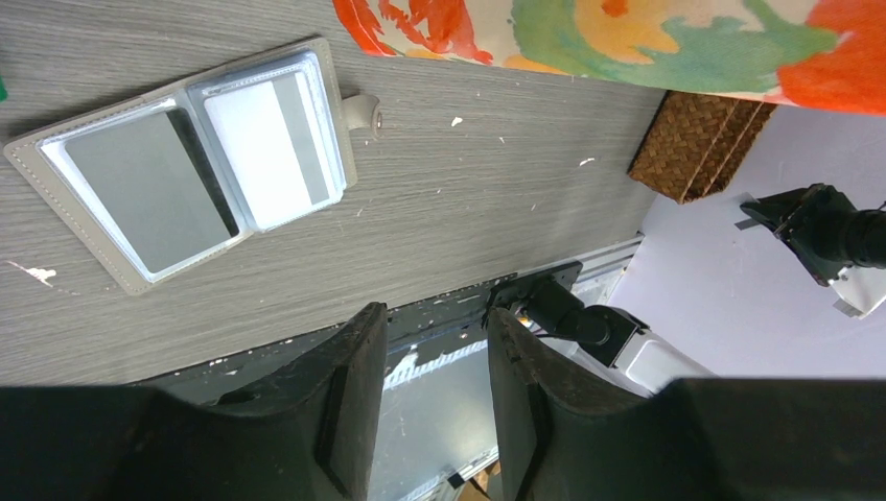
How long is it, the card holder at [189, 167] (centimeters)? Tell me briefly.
The physical length of the card holder at [189, 167] comes to roughly 16.0 centimeters.
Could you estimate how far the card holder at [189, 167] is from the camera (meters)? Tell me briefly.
From the lens, the card holder at [189, 167] is about 0.239 meters away.
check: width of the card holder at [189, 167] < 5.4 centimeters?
no
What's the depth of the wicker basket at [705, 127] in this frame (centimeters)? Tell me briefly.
The wicker basket at [705, 127] appears at a camera distance of 53.2 centimeters.
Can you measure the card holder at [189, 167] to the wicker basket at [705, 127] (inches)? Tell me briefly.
Between the card holder at [189, 167] and the wicker basket at [705, 127], the distance is 21.4 inches.
